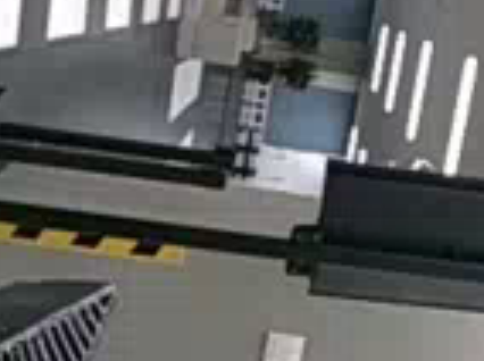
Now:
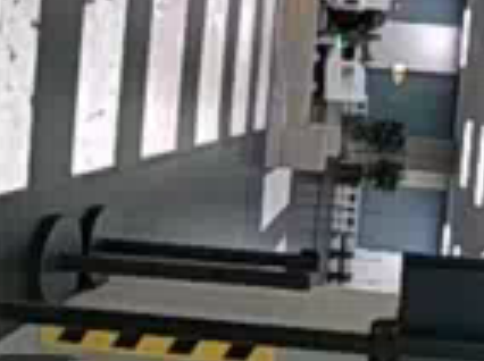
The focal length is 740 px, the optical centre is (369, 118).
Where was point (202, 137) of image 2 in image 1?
[113, 22]
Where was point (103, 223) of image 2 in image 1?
[3, 106]
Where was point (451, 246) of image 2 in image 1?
[357, 149]
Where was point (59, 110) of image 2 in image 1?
out of view
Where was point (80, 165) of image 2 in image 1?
out of view
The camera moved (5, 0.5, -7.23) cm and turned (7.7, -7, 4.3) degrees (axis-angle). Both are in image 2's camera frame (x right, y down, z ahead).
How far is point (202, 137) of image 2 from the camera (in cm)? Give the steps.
Same point in image 1: (113, 22)
Lens distortion: small
With the camera's turn undone = (113, 22) rotated by (-7.7, 7, -4.3) degrees = (209, 139)
Disparity in x = 209 - 202 = 7 px, too small to triangulate
Depth by eye: about 419.6 cm
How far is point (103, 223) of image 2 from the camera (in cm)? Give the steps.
Same point in image 1: (3, 106)
Lens distortion: small
With the camera's turn undone = (3, 106) rotated by (-7.7, 7, -4.3) degrees = (111, 227)
Disparity in x = 111 - 103 = 8 px, too small to triangulate
Depth by eye: about 278.4 cm
